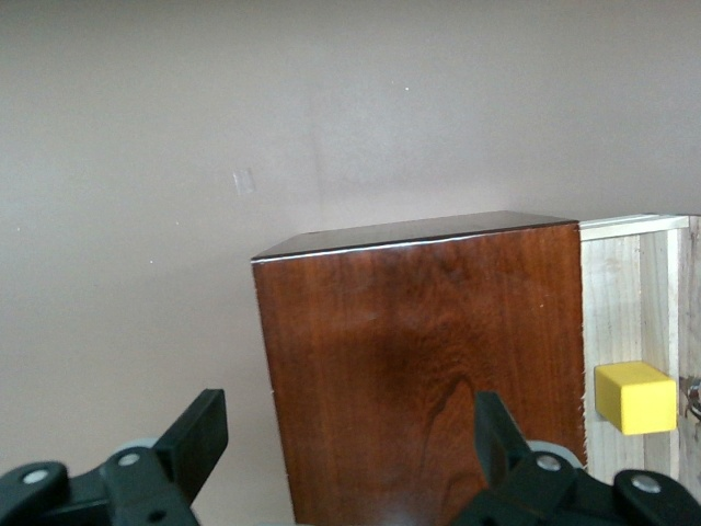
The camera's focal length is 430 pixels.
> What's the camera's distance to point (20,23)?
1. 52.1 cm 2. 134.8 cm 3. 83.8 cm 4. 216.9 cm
1
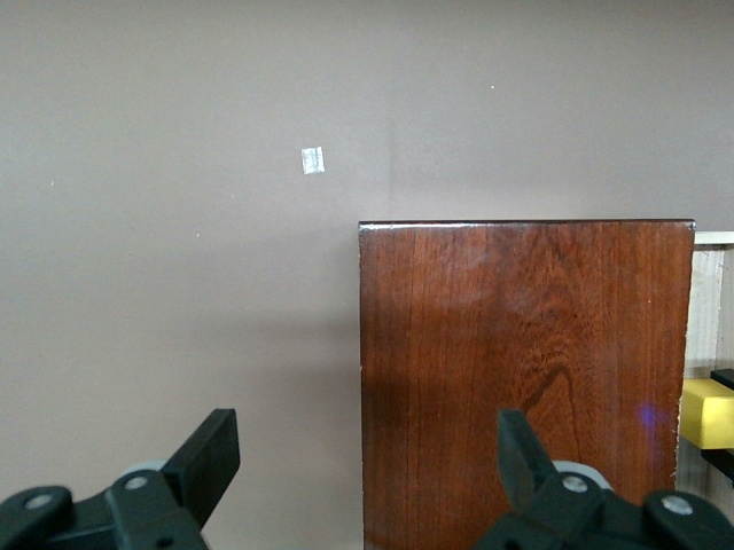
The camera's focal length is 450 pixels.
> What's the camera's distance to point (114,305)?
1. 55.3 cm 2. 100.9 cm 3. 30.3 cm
1
